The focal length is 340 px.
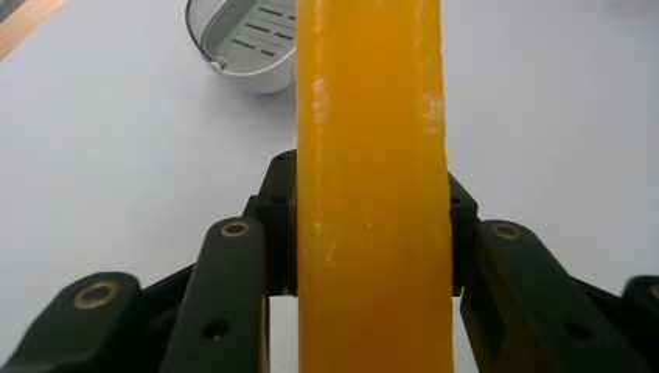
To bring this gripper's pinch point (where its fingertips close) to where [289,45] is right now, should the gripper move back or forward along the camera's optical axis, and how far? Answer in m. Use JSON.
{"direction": "forward", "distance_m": 0.115}

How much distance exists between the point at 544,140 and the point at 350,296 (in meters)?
0.23

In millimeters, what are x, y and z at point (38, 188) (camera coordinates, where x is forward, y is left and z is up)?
(254, 221, -2)

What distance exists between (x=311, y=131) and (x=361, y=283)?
3.5cm

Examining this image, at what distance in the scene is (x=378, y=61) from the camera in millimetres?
77

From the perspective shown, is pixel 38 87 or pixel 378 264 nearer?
pixel 378 264

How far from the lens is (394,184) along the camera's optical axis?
0.07 m

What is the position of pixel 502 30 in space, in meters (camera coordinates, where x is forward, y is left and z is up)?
(0.267, -0.138, 0.125)

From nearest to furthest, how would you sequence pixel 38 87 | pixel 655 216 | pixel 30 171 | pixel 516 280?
1. pixel 516 280
2. pixel 655 216
3. pixel 30 171
4. pixel 38 87

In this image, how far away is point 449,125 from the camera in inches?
9.75

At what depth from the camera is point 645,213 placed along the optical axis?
0.22 m

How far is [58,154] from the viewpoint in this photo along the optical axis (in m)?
0.26

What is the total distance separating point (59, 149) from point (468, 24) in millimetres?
339

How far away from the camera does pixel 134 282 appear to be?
0.06 metres

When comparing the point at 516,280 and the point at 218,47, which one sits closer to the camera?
the point at 516,280

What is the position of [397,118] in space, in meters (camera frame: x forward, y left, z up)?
(0.076, -0.015, 0.015)

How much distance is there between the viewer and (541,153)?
0.781 ft

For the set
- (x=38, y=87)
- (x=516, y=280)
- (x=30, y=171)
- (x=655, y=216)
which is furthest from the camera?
(x=38, y=87)

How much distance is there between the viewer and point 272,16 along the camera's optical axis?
246mm

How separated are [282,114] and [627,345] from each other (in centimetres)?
23.7

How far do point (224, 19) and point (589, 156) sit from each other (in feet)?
0.92

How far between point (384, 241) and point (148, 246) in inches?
8.51

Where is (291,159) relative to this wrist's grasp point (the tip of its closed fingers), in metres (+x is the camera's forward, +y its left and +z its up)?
(0.008, 0.018, 0.005)

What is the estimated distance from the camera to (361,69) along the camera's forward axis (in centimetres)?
7.7

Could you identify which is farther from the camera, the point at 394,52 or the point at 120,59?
the point at 120,59

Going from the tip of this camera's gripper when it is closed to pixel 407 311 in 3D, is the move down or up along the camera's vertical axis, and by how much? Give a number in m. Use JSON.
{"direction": "down", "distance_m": 0.032}

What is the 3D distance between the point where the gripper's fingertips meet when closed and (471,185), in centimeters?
15.8
